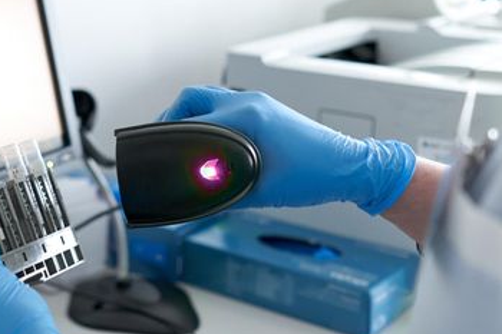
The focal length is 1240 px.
[request] So is the handheld scanner at x=182, y=171 further from the camera than 0.4 meters, would you say?
[reply] Yes
[request] Check if the blue cardboard box at x=303, y=273 is closer to camera than the spot at x=78, y=43.
[reply] Yes
[request] In this picture, how far from the camera is the spot at x=121, y=72? Use m. Roughly is fine.
[reply] 1.3 meters
[request] What's the depth to the spot at x=121, y=103? Use m. Roughly is fine.
[reply] 1.3 meters
[request] depth of the spot at x=134, y=103
Use m. Roughly is fine.
[reply] 1.3 meters
